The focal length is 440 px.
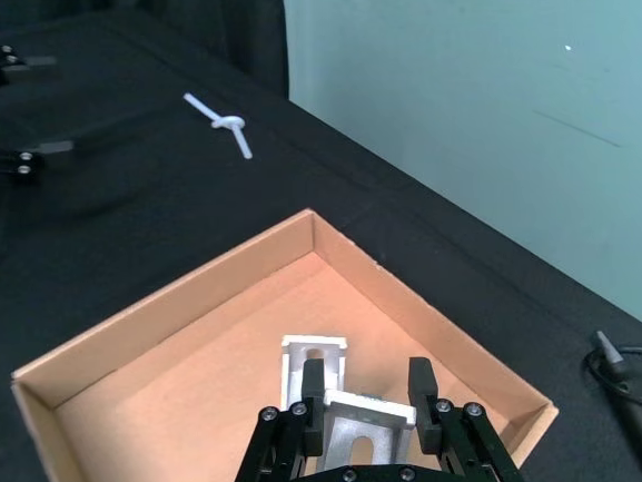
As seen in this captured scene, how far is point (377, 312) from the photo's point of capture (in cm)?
30.7

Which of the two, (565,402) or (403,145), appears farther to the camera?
(403,145)

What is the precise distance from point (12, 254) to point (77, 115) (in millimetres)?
203

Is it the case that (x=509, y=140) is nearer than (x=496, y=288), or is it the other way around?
(x=496, y=288)

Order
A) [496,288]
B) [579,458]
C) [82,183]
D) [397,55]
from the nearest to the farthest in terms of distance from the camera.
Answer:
1. [579,458]
2. [496,288]
3. [82,183]
4. [397,55]

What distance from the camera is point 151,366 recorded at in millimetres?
276

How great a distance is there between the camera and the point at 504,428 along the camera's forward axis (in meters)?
0.25

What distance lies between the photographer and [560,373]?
0.911 ft

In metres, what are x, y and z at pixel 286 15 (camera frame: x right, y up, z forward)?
(-0.064, 0.422, 0.810)

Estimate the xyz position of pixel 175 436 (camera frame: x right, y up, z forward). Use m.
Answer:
(-0.081, -0.110, 0.248)

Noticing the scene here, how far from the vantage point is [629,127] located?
512 mm

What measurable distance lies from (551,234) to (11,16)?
862mm

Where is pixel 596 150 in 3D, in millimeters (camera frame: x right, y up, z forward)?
(359, 117, 553)

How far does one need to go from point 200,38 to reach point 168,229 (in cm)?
55.7

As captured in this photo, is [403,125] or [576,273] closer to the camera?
[576,273]

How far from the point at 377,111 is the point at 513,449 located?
69.8cm

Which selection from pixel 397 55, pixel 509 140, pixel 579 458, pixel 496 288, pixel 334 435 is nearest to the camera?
pixel 334 435

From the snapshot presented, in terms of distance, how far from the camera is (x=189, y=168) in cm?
41.8

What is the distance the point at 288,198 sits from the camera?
0.39 m

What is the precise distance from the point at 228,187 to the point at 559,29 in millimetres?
443

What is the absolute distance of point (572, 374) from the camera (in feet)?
0.91

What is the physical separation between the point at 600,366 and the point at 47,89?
24.03 inches

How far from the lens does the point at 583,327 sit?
0.30 metres
